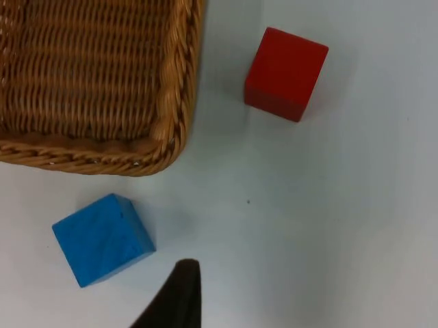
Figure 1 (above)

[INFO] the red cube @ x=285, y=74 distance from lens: 30.6 centimetres
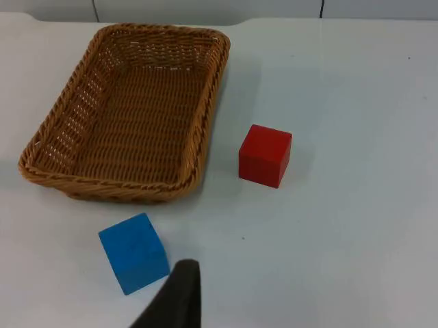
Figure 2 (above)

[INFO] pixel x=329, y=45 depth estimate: 66.5 centimetres
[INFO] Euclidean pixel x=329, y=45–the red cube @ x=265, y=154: 30.5 centimetres
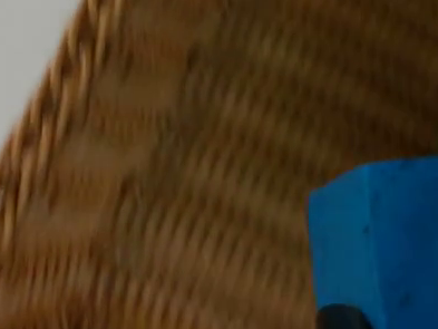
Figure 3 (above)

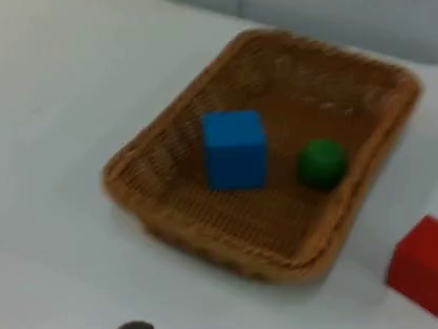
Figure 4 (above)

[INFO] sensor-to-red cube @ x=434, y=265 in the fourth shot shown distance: 47.1 centimetres
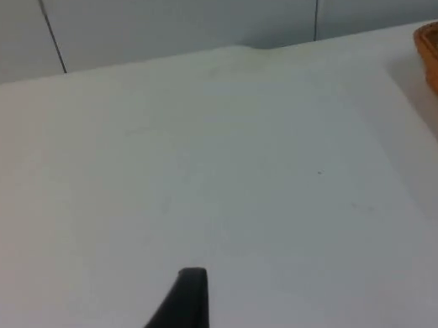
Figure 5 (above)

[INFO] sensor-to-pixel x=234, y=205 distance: 57.3 centimetres
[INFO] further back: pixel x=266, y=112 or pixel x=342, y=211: pixel x=266, y=112
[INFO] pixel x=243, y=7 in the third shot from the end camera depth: 25.0 centimetres
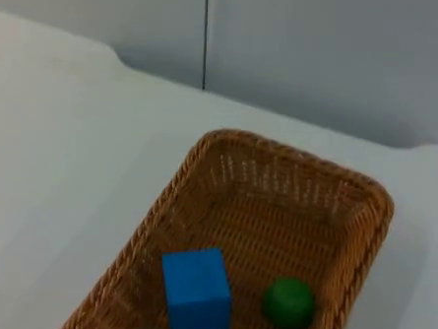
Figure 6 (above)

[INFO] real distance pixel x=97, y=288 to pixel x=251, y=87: 35.8 centimetres
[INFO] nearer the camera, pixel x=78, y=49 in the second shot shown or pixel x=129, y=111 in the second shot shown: pixel x=129, y=111 in the second shot shown
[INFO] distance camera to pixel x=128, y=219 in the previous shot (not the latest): 56.7 centimetres
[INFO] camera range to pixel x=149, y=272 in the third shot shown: 23.8 centimetres
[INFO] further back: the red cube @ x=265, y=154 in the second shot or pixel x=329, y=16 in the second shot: pixel x=329, y=16 in the second shot
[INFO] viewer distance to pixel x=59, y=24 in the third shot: 26.5 centimetres
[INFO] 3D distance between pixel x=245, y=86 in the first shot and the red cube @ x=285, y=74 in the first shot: 3.1 centimetres
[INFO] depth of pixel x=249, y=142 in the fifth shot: 64.6 centimetres
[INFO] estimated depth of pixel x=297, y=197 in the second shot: 47.6 centimetres
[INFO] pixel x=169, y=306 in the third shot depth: 23.7 centimetres
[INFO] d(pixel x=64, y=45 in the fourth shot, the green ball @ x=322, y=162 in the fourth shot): 37.3 centimetres
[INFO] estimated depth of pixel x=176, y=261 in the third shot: 23.8 centimetres
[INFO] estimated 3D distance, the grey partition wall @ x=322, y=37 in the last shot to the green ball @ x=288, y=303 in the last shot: 30.1 centimetres
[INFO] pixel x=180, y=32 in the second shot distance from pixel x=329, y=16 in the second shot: 28.4 centimetres
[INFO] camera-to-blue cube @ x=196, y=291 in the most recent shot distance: 46.0 centimetres
